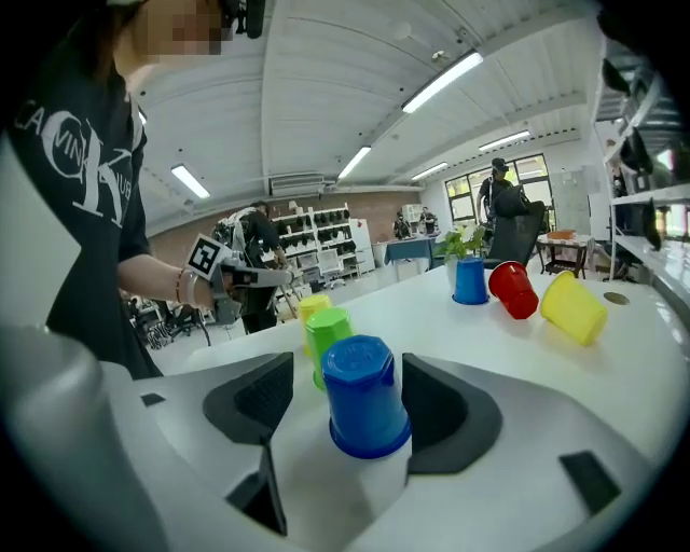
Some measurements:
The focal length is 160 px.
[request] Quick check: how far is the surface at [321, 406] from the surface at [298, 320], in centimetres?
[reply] Roughly 25.5 cm
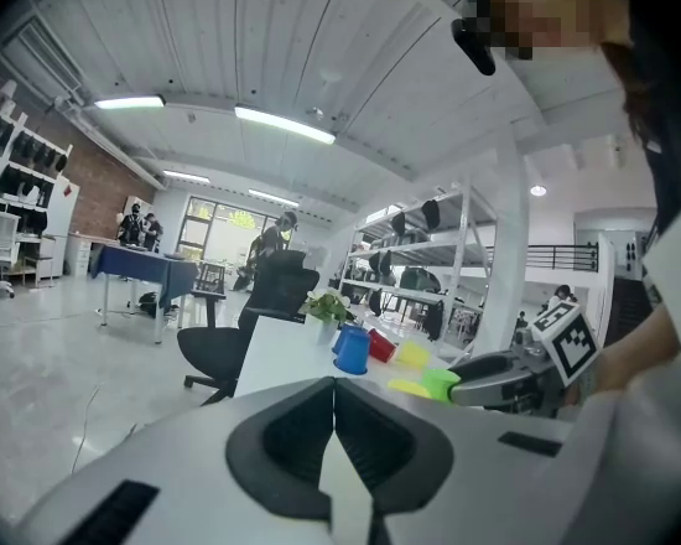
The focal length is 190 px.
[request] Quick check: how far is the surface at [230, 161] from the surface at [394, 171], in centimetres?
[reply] Roughly 324.6 cm
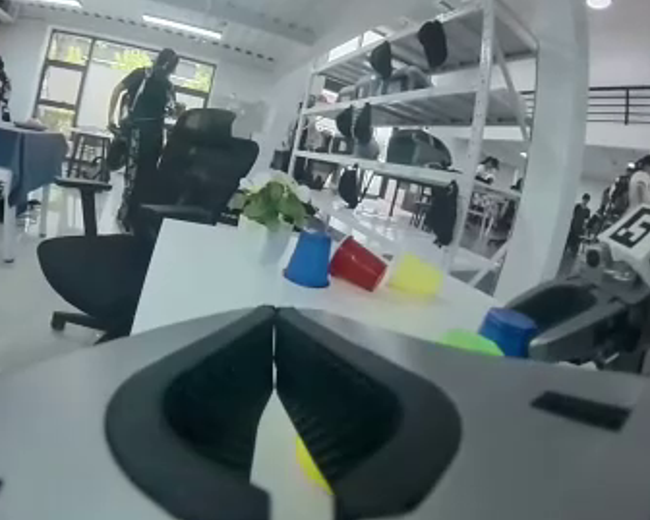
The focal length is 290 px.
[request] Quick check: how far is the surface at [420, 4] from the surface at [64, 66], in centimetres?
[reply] Roughly 536.9 cm
